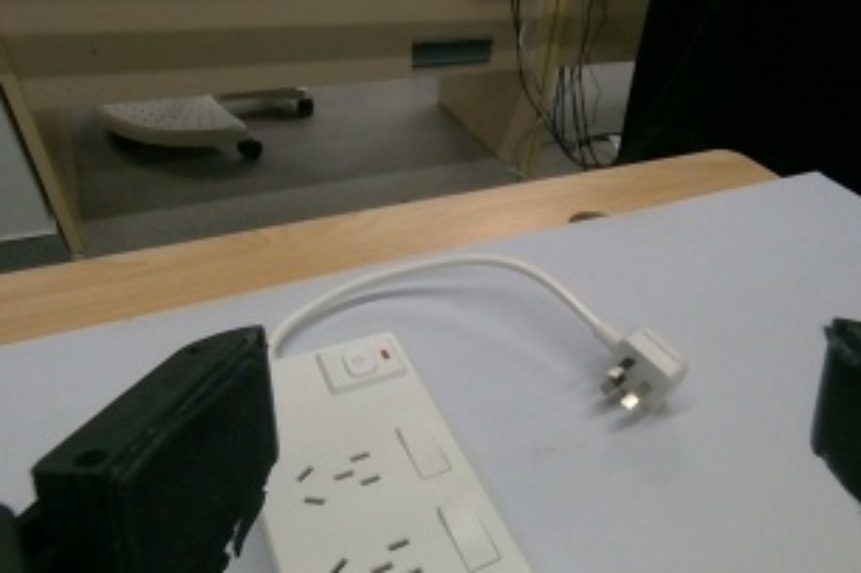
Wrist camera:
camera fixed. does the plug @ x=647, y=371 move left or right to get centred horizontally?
left
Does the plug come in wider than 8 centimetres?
no
